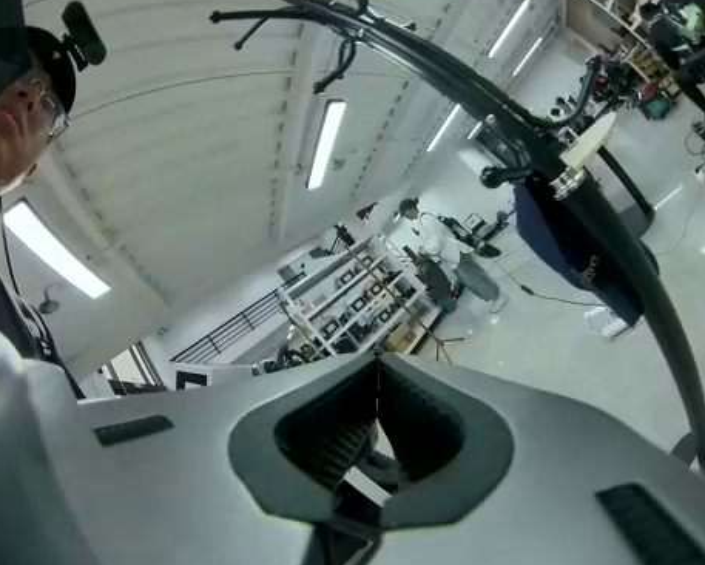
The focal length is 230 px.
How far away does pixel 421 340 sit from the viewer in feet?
11.44

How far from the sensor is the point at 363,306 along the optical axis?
138.93 inches

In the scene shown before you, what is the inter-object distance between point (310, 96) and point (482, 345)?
9.880 ft

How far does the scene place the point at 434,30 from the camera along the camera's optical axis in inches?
70.50

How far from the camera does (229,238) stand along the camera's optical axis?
3.06 metres

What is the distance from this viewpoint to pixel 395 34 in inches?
8.63

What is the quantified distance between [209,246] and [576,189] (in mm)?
3449

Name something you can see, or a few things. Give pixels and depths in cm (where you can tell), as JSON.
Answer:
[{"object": "pole", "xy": [637, 275]}, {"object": "cap", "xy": [573, 241], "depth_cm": 23.8}]

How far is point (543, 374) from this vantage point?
1114mm

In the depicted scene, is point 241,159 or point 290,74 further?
point 241,159

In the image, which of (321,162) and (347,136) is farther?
(347,136)

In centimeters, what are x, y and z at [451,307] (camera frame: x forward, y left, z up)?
(366.1, -161.2, -45.4)

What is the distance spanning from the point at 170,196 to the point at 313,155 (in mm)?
1509

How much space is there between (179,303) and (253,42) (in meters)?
3.58

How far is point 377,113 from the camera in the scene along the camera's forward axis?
2829 mm

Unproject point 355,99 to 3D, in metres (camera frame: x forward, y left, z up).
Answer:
(2.331, 0.014, 2.222)

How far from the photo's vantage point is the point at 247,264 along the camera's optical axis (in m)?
3.73

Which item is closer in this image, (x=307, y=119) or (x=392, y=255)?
(x=307, y=119)
